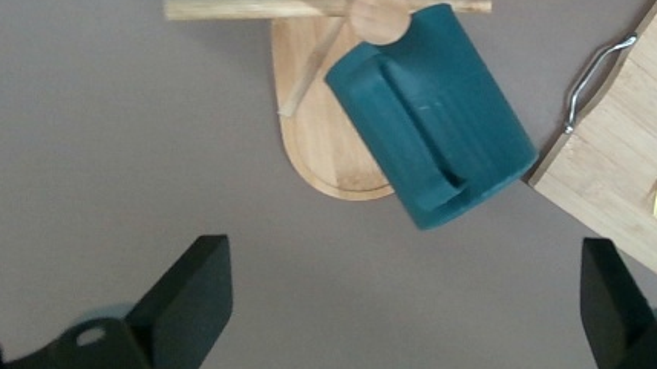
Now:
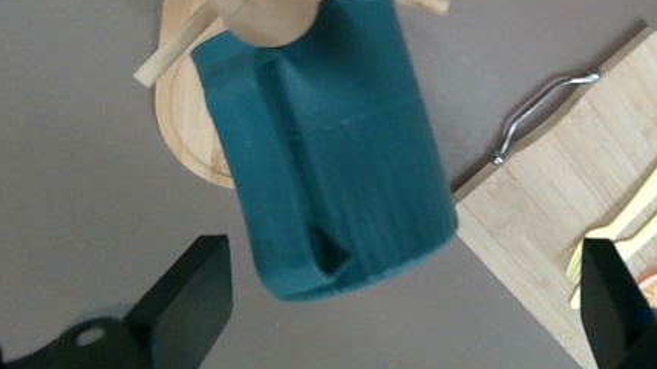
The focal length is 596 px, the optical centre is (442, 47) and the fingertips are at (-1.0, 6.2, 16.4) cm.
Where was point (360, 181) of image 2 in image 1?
[460, 129]
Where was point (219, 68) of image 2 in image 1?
[356, 72]
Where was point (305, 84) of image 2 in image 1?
[407, 73]
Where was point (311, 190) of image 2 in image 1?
[429, 142]
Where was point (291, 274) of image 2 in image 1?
[433, 192]
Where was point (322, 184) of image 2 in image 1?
[436, 136]
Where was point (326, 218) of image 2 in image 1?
[443, 158]
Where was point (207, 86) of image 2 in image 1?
[346, 90]
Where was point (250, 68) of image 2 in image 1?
[375, 67]
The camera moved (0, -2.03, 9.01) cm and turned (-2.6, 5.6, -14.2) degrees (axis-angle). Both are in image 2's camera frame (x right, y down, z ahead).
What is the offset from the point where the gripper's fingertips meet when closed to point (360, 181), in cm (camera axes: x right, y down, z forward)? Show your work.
Same point in image 1: (460, 129)
Lens distortion: small
With the camera's turn undone = (460, 129) rotated by (2.6, -5.6, 14.2) degrees = (385, 97)
Disparity in y = 97 - 181 = -84 px
Pixels from centre = 97 - 47 = 50 px
Depth = (focal length * move down - pixels from centre * move ahead) / disparity = (596 * (-2.03) - 50 * 9.01) / (-84) = (-1209.88 - 450.5) / (-84) = -1660.38 / (-84) = 19.8 cm
Right of the camera = (x - centre x) * depth / focal length = (360 - 442) * 19.8 / 596 = -2.7 cm
Down from the camera = (y - centre y) * depth / focal length = (181 - 47) * 19.8 / 596 = 4.5 cm
Offset = (right, down, depth) - fingertips = (-2.7, 4.5, 19.8) - (-1.0, 6.2, 16.4) = (-1.7, -1.7, 3.4) cm
Between the fingers? no
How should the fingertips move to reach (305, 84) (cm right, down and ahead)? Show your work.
Same point in image 1: (407, 73)
Lens distortion: small
With the camera's turn undone = (407, 73) rotated by (2.6, -5.6, 14.2) degrees = (347, 30)
Disparity in y = 30 - 84 = -54 px
Pixels from centre = 30 - 47 = -17 px
Depth = (focal length * move down - pixels from centre * move ahead) / disparity = (596 * (-2.03) - (-17) * 9.01) / (-54) = (-1209.88 - (-153.17)) / (-54) = -1056.71 / (-54) = 19.6 cm
Right of the camera = (x - centre x) * depth / focal length = (305 - 442) * 19.6 / 596 = -4.5 cm
Down from the camera = (y - centre y) * depth / focal length = (84 - 47) * 19.6 / 596 = 1.2 cm
Offset = (right, down, depth) - fingertips = (-4.5, 1.2, 19.6) - (-1.0, 6.2, 16.4) = (-3.5, -5.0, 3.2) cm
Between the fingers? no
